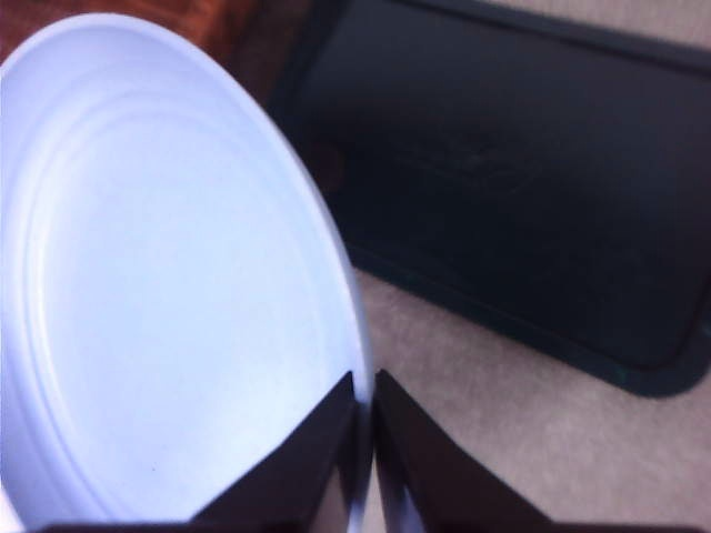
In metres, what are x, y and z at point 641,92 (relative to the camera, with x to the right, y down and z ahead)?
(0.136, -0.085, 0.247)

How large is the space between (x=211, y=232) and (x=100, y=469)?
10.4 centimetres

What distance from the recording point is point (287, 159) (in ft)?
0.352

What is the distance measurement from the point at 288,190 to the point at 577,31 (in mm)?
210

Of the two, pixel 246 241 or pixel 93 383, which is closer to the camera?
pixel 246 241

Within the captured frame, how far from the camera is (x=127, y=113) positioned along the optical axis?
16.0cm

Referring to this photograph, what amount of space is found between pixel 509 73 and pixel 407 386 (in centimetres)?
17.6

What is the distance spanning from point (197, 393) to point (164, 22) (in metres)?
0.293

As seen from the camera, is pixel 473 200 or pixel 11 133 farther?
pixel 473 200

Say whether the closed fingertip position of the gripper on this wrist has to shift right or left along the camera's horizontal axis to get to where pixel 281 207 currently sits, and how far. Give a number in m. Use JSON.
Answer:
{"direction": "left", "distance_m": 0.023}

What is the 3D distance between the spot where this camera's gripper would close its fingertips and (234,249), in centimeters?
5.7

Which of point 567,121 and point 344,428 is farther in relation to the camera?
point 567,121

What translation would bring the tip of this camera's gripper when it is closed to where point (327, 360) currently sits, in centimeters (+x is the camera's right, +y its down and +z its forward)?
(-1.1, -0.5, 0.8)

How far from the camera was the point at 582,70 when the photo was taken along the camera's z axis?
0.257 meters

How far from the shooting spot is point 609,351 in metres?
0.233

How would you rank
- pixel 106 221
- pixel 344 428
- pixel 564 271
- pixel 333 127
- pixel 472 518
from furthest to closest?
pixel 333 127 → pixel 564 271 → pixel 106 221 → pixel 344 428 → pixel 472 518

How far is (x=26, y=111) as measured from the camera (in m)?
0.173

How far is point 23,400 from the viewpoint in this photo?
0.671 feet

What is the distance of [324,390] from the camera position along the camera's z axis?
5.15 inches

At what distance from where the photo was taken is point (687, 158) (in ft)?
0.775

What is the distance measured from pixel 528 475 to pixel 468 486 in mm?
192

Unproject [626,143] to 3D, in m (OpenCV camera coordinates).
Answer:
(0.128, -0.059, 0.246)

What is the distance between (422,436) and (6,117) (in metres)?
0.181

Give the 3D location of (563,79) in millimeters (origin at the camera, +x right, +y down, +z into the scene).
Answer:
(103, -96, 260)

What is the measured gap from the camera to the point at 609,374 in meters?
0.231

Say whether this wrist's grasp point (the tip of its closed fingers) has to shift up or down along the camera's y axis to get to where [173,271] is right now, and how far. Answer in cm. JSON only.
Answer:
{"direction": "up", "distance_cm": 2.8}

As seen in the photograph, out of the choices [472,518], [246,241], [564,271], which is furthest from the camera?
[564,271]
